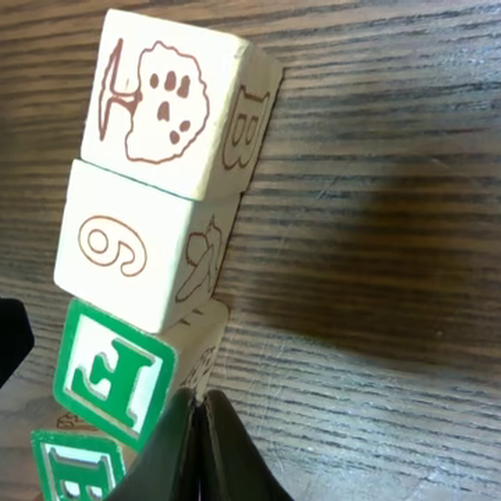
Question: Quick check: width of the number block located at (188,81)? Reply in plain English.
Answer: Looks like 1.5 inches.

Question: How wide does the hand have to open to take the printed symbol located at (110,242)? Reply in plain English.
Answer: The printed symbol located at (110,242): about 0.4 inches.

